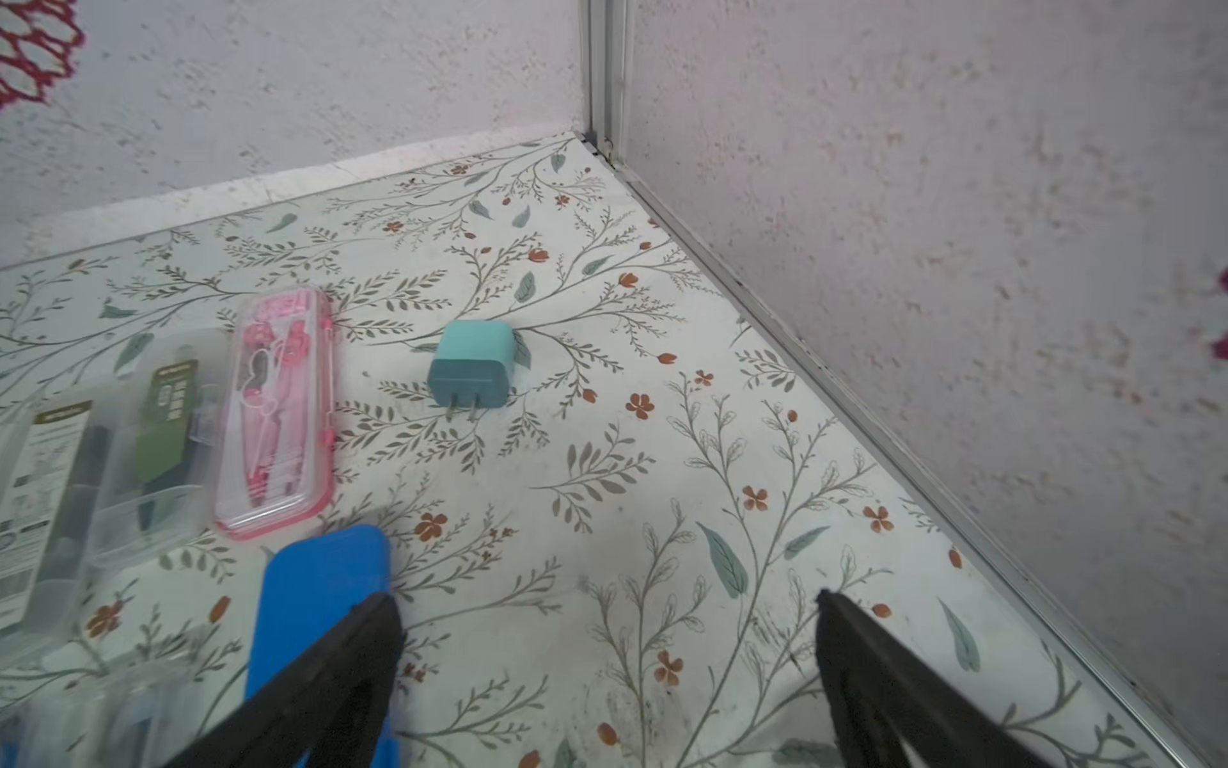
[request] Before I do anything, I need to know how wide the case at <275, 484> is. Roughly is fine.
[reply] Around 6cm.
